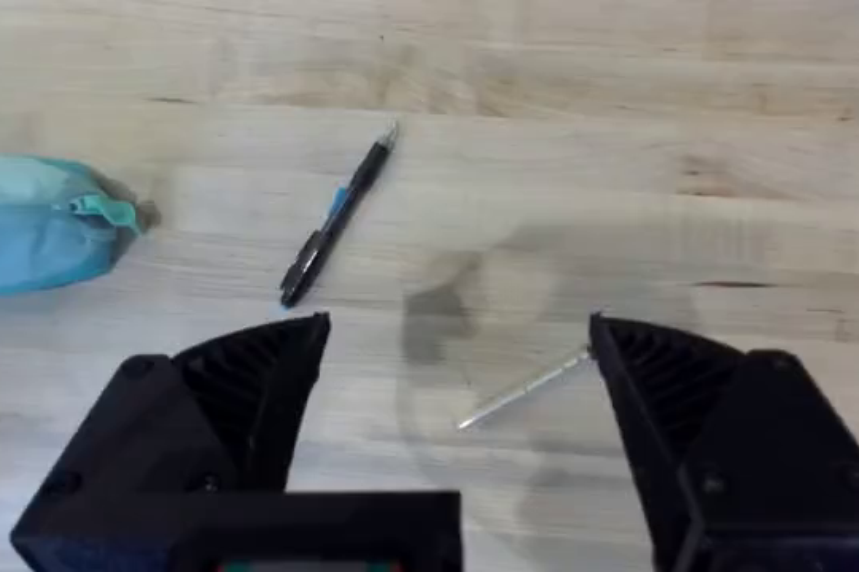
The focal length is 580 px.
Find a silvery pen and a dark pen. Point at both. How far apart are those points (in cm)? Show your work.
Silvery pen: at (525, 390), depth ≈ 39.5 cm
Dark pen: at (336, 218), depth ≈ 39.5 cm
Offset across the image ≈ 17.3 cm
Depth offset = 39.5 − 39.5 = 0.0 cm
Total distance = √(offset across the image² + depth offset²) = √(17.3² + 0.0²) = 17.3 cm
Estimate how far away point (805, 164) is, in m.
0.39
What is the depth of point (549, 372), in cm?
39.4
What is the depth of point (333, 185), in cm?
40.2
